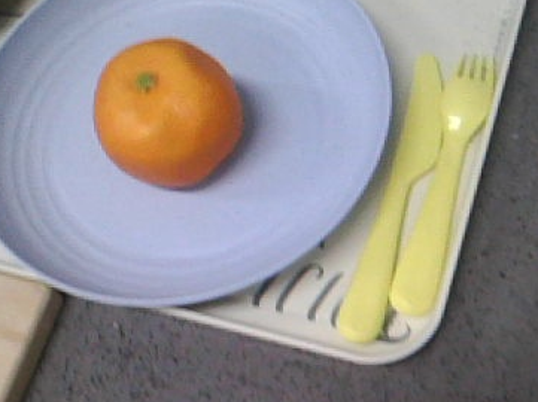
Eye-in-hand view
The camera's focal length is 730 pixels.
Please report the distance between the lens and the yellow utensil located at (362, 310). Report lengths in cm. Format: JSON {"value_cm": 35.4}
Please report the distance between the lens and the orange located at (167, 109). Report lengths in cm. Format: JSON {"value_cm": 34.3}
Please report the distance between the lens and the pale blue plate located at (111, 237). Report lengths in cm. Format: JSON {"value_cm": 39.2}
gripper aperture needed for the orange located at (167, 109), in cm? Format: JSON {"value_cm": 7.1}
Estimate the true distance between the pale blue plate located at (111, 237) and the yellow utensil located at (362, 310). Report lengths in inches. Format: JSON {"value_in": 5.6}
